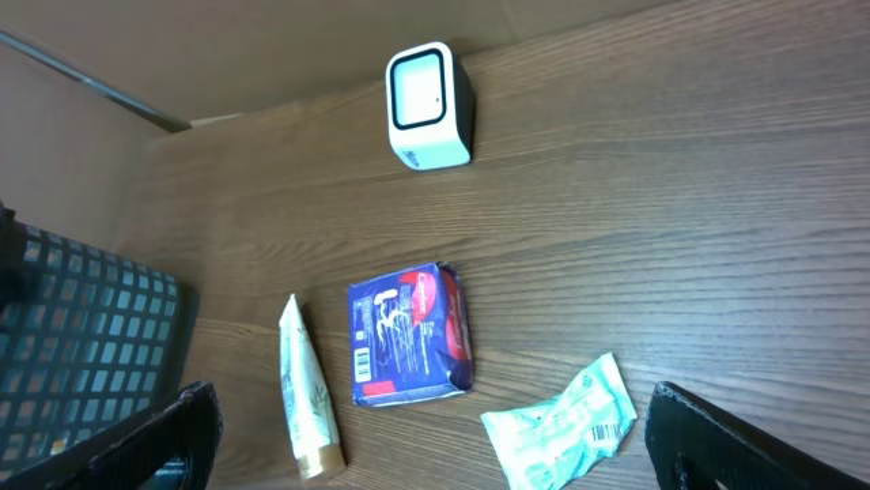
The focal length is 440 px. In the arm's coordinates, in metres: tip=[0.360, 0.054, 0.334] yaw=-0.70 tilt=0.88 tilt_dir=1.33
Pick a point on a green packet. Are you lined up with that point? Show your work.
Green packet: pixel (553, 436)
Going straight down, the gripper lands at: (614, 399)
Gap right in the picture ≈ -0.052 m
Gap up in the picture ≈ -0.030 m
Picture right, in the arm's axes = (cos(yaw), sin(yaw)) = (cos(-0.70), sin(-0.70)) = (0.765, -0.644)
Picture up, in the arm's axes = (-sin(yaw), cos(yaw)) = (0.644, 0.765)
Move = gap right · picture right + gap up · picture up = -0.052 · (0.765, -0.644) + (-0.030) · (0.644, 0.765) = (-0.059, 0.011) m
New position = tip + move = (0.360, 0.054) + (-0.059, 0.011) = (0.301, 0.065) m
Length of the move = √((-0.059)² + 0.011²) = 0.060 m
Lined up (within 0.02 m)? 0.060 ≥ 0.02, so no
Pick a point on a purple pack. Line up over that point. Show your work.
Purple pack: pixel (405, 305)
Going straight down, the gripper lands at: (614, 399)
Gap right in the picture ≈ -0.183 m
Gap up in the picture ≈ 0.088 m
Picture right, in the arm's axes = (cos(yaw), sin(yaw)) = (cos(-0.70), sin(-0.70)) = (0.765, -0.644)
Picture up, in the arm's axes = (-sin(yaw), cos(yaw)) = (0.644, 0.765)
Move = gap right · picture right + gap up · picture up = -0.183 · (0.765, -0.644) + 0.088 · (0.644, 0.765) = (-0.083, 0.185) m
New position = tip + move = (0.360, 0.054) + (-0.083, 0.185) = (0.277, 0.239) m
Length of the move = √((-0.083)² + 0.185²) = 0.203 m
Lined up to begin with (within 0.02 m)? 0.203 ≥ 0.02, so no
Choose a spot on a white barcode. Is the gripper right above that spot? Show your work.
White barcode: pixel (360, 354)
Going straight down, the gripper lands at: (614, 399)
Gap right in the picture ≈ -0.241 m
Gap up in the picture ≈ 0.043 m
Picture right, in the arm's axes = (cos(yaw), sin(yaw)) = (cos(-0.70), sin(-0.70)) = (0.765, -0.644)
Picture up, in the arm's axes = (-sin(yaw), cos(yaw)) = (0.644, 0.765)
Move = gap right · picture right + gap up · picture up = -0.241 · (0.765, -0.644) + 0.043 · (0.644, 0.765) = (-0.157, 0.188) m
New position = tip + move = (0.360, 0.054) + (-0.157, 0.188) = (0.203, 0.242) m
Length of the move = √((-0.157)² + 0.188²) = 0.245 m
Lined up (within 0.02 m)? 0.245 ≥ 0.02, so no
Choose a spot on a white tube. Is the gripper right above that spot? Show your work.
White tube: pixel (313, 428)
Going straight down, the gripper lands at: (614, 399)
Gap right in the picture ≈ -0.311 m
Gap up in the picture ≈ -0.033 m
Picture right, in the arm's axes = (cos(yaw), sin(yaw)) = (cos(-0.70), sin(-0.70)) = (0.765, -0.644)
Picture up, in the arm's axes = (-sin(yaw), cos(yaw)) = (0.644, 0.765)
Move = gap right · picture right + gap up · picture up = -0.311 · (0.765, -0.644) + (-0.033) · (0.644, 0.765) = (-0.259, 0.175) m
New position = tip + move = (0.360, 0.054) + (-0.259, 0.175) = (0.101, 0.229) m
Length of the move = √((-0.259)² + 0.175²) = 0.313 m
Lined up (within 0.02 m)? 0.313 ≥ 0.02, so no
